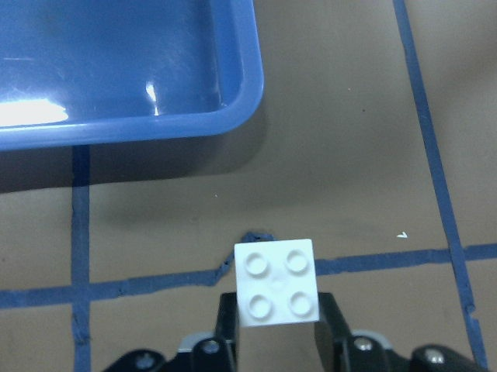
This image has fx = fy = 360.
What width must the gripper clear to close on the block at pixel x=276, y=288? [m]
0.032 metres
